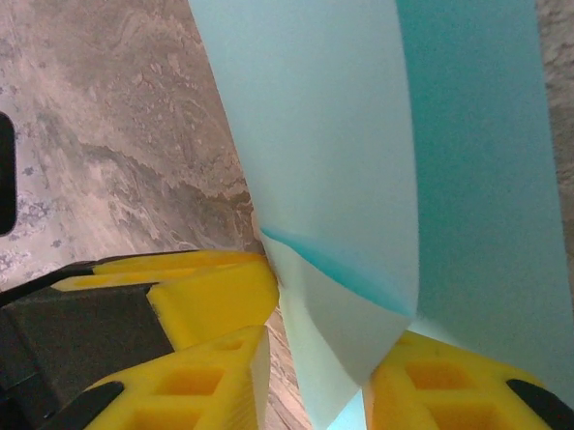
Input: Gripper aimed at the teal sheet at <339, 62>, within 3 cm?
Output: nope
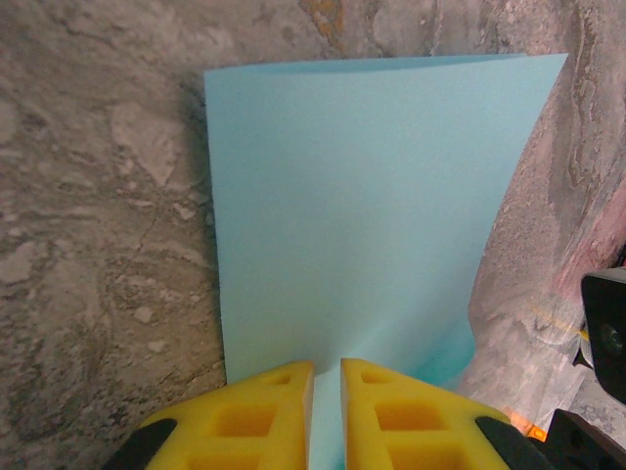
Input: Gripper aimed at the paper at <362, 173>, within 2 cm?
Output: nope
